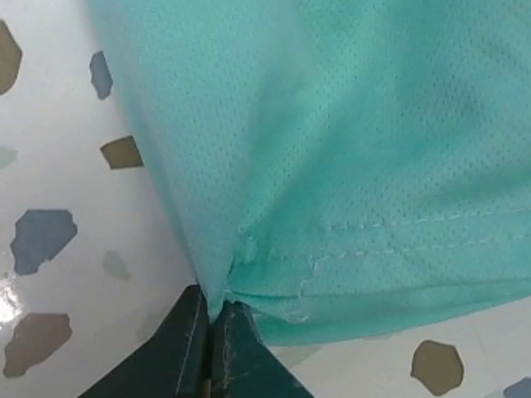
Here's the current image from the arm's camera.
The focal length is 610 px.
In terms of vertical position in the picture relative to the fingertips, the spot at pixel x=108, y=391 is further down.
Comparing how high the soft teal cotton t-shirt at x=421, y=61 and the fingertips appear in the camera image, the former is higher.
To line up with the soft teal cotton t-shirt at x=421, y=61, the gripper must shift right.
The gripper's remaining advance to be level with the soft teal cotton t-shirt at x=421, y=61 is 4.0 centimeters.
